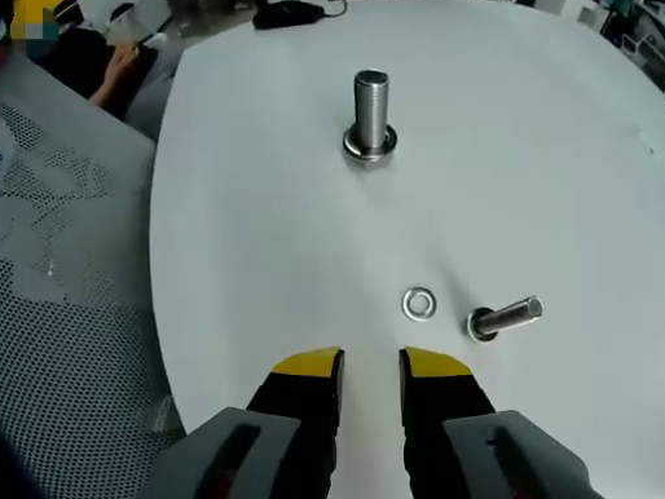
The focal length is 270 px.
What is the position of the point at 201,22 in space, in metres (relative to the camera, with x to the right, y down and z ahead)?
(-1.631, -2.525, 2.050)

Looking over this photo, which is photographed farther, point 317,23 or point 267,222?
point 317,23

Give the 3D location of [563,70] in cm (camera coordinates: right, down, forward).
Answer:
(33.3, -25.9, 22.4)

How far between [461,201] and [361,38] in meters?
0.253

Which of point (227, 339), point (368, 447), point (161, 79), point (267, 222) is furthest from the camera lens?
point (161, 79)

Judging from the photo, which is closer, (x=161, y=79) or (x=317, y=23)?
(x=317, y=23)

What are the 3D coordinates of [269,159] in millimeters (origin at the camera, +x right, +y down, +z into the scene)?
(-48, -66, 194)

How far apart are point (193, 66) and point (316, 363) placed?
1.323 feet

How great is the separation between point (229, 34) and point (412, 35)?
29.0cm

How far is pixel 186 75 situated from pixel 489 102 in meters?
0.372

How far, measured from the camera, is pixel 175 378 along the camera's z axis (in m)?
0.141

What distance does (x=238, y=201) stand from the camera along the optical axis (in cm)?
18.3

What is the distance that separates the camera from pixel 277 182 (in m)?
0.185

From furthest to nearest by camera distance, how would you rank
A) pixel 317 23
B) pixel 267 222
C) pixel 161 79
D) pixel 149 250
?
pixel 161 79 → pixel 317 23 → pixel 149 250 → pixel 267 222

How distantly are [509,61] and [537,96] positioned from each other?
7.6 cm

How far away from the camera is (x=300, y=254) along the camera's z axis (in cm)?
16.3

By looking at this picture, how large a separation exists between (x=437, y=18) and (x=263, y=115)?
0.327 meters

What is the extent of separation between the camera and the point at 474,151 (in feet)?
0.584

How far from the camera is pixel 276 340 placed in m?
0.145

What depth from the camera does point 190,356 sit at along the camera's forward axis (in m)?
0.146

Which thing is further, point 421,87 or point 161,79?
point 161,79

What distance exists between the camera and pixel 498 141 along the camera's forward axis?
0.180m

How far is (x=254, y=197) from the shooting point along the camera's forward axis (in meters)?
0.183
